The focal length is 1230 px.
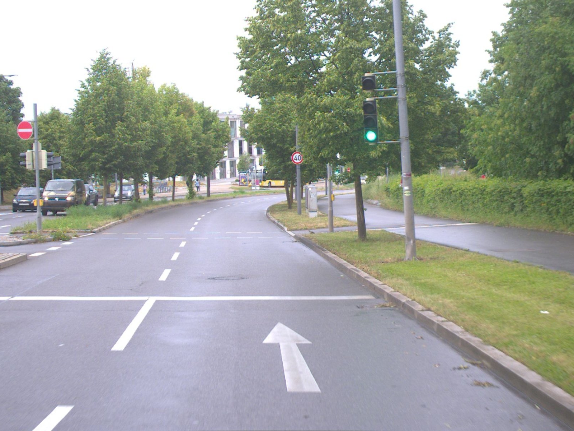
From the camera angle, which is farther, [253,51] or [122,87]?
[122,87]

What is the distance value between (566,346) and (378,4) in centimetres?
2065

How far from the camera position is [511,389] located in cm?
915

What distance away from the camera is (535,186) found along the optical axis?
3530 cm

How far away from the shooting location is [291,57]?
99.4ft

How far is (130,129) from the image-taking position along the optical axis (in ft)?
193

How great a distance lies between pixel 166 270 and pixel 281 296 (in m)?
4.84

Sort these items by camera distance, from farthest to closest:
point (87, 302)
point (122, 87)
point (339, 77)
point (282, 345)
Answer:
point (122, 87) → point (339, 77) → point (87, 302) → point (282, 345)

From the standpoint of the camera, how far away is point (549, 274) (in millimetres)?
16802

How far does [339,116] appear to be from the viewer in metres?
28.8

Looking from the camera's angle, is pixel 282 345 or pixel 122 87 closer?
pixel 282 345

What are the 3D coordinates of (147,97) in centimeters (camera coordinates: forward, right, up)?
(6821, -775, 653)

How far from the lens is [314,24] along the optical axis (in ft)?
97.1

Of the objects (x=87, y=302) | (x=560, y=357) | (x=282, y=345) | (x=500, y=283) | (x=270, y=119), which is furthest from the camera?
(x=270, y=119)

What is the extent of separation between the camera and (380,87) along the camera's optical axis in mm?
28977

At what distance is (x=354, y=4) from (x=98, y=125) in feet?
102

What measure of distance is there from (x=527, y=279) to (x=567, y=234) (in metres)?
11.1

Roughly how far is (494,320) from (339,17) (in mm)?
19608

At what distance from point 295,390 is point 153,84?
197 feet

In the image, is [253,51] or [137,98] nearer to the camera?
[253,51]

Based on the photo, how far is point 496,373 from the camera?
388 inches

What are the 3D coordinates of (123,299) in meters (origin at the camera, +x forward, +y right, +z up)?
(16.31, -2.17, -1.10)

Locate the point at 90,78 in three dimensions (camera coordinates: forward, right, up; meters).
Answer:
(60.56, -9.71, 6.72)
